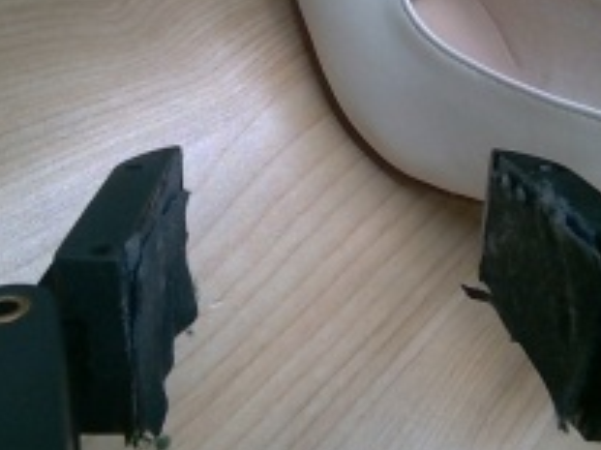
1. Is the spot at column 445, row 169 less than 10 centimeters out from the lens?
No.
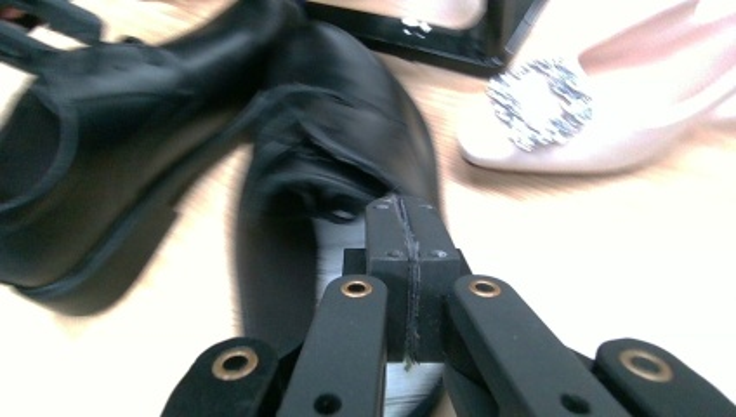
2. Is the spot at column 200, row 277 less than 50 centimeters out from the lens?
Yes.
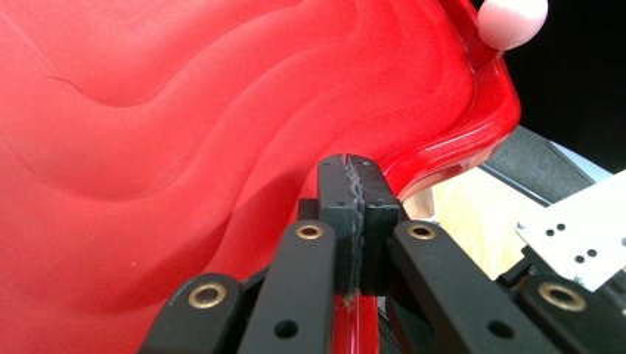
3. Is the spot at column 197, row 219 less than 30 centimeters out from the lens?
Yes.
